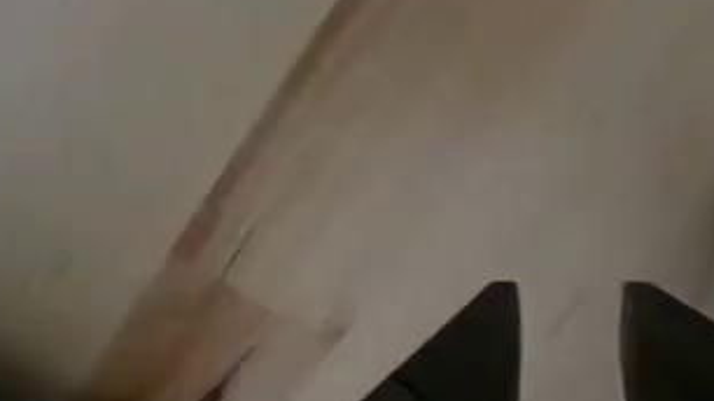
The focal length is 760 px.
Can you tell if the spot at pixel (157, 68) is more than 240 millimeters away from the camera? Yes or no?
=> No.
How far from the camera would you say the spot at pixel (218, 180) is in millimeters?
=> 183 millimeters.
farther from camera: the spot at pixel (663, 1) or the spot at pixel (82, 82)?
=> The spot at pixel (82, 82).
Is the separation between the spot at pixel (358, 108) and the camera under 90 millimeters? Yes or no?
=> No.
